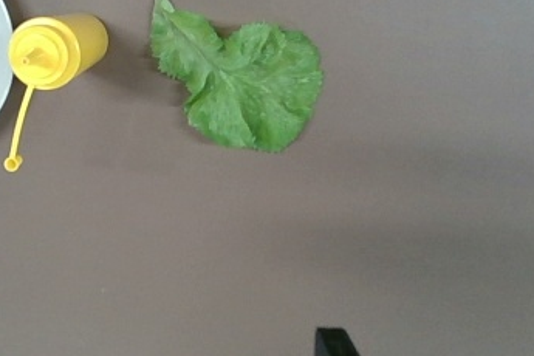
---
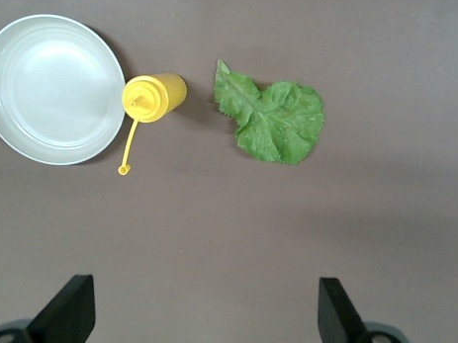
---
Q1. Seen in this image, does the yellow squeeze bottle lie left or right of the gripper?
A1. left

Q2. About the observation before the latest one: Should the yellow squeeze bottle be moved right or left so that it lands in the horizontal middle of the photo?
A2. right

